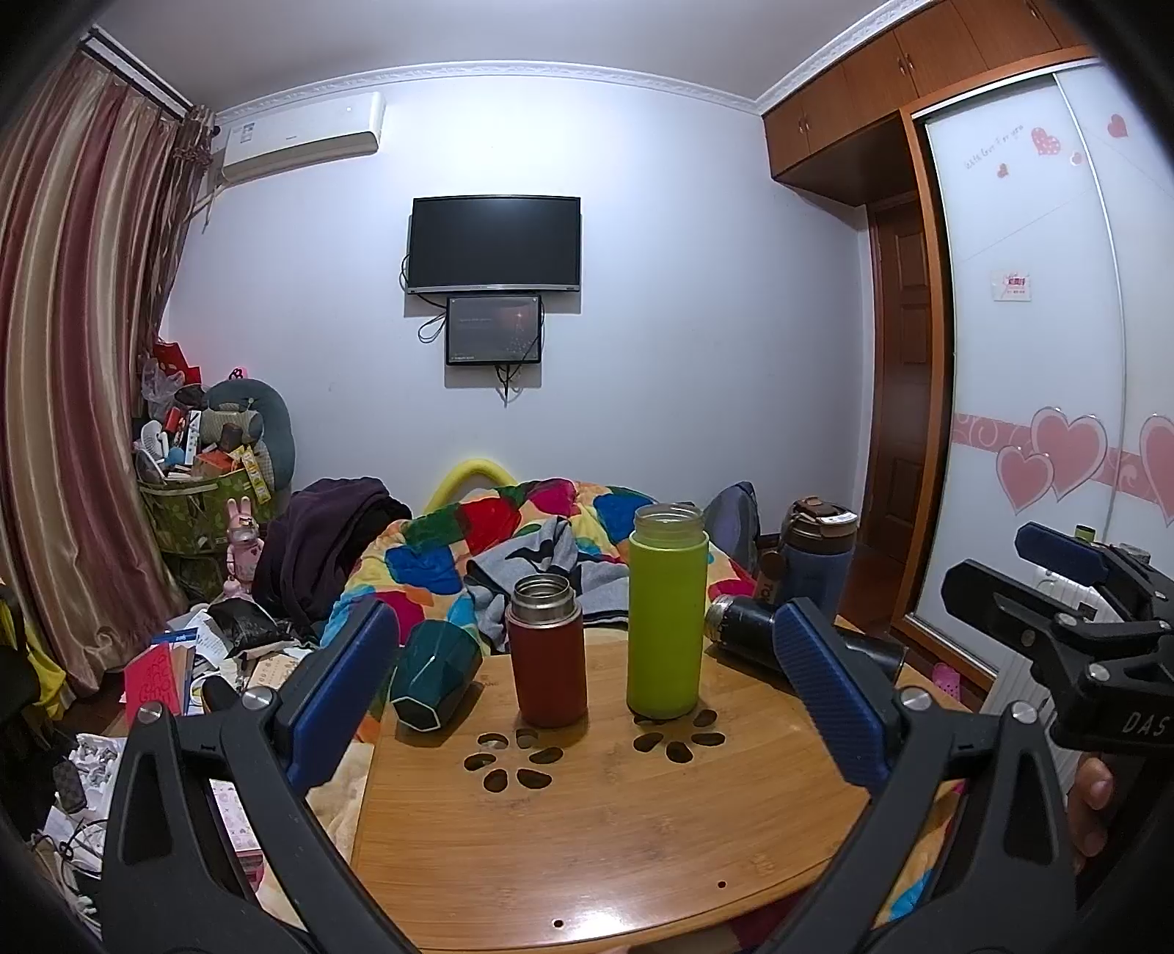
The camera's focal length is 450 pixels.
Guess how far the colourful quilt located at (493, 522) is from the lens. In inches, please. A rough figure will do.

39 in from the camera.

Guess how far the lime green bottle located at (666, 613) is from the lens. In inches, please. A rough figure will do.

13 in from the camera.

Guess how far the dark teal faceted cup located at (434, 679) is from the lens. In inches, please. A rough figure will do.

13 in from the camera.

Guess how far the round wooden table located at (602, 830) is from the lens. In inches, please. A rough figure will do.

9 in from the camera.

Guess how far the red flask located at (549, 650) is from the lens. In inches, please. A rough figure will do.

13 in from the camera.

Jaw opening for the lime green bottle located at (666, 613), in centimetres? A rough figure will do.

Close to 6 cm.

